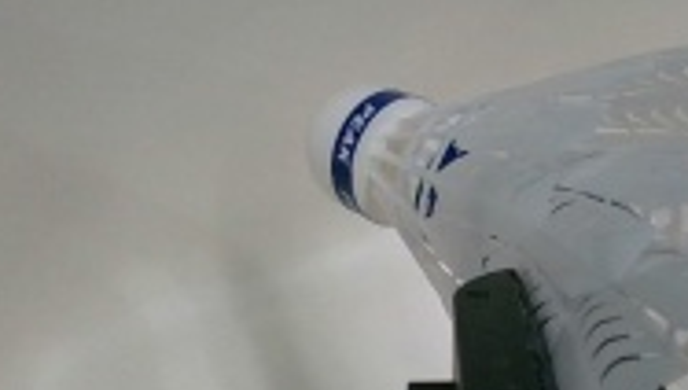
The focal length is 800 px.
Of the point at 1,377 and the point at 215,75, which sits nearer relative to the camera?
the point at 215,75

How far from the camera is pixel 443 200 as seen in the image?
0.396 feet

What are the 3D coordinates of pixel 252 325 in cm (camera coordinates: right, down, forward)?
(-2.8, 4.2, 25.7)

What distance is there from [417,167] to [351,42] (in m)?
0.10

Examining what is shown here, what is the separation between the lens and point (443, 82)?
9.63 inches

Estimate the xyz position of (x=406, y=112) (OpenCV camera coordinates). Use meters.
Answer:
(0.011, -0.014, 0.142)

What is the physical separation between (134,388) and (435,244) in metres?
0.15

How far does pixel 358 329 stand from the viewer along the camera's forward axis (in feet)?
0.84

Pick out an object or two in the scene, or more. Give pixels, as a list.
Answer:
- white shuttlecock [634,252]

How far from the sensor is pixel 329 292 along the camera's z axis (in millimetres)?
264

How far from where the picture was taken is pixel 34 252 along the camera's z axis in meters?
0.23

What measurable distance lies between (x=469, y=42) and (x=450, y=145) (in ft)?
0.39

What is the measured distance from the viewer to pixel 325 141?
0.512 feet

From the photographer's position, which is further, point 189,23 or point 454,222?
point 189,23

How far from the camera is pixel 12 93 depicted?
0.20 m

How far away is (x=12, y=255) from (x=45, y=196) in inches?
0.79

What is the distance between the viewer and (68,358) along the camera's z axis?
0.25 metres

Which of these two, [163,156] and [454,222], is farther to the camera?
[163,156]
